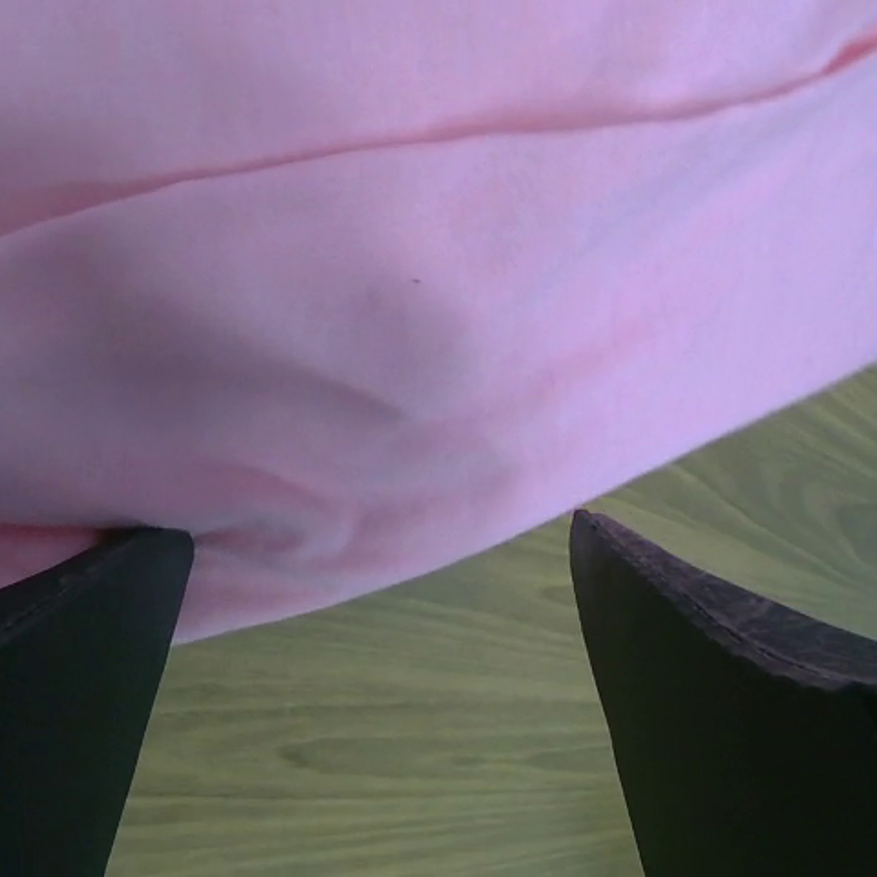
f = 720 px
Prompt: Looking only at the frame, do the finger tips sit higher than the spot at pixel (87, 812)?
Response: Yes.

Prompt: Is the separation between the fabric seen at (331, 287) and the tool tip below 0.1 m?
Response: Yes.

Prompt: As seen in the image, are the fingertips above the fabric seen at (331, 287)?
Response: No.

